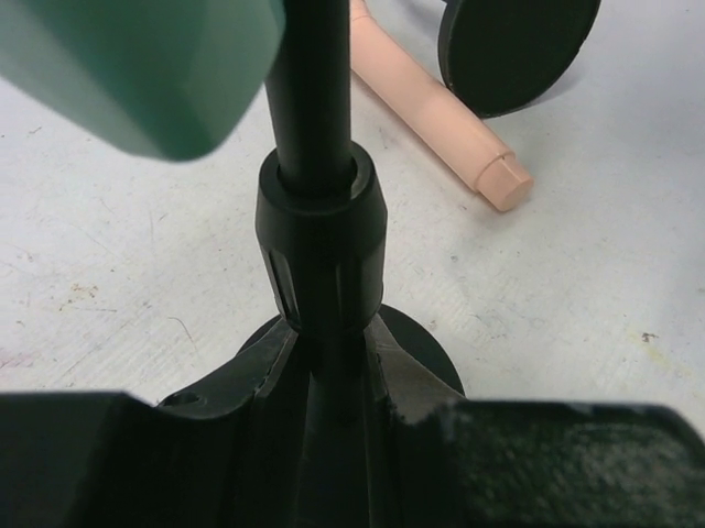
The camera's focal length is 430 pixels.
closer to camera (the spot at <396, 111> vs the spot at <60, 386>) = spot at <60, 386>
depth to the spot at <592, 218> (inches) = 9.9
the spot at <533, 78> distance to camera (inches) = 11.5
line length the spot at <592, 218> to the spot at <573, 243> (inches) = 1.0
the spot at <60, 386>–the spot at <240, 94> distance (inches) = 8.2
the spot at <573, 243> camera depth (inches) = 9.6
the spot at <240, 94> distance to camera (inches) = 2.0
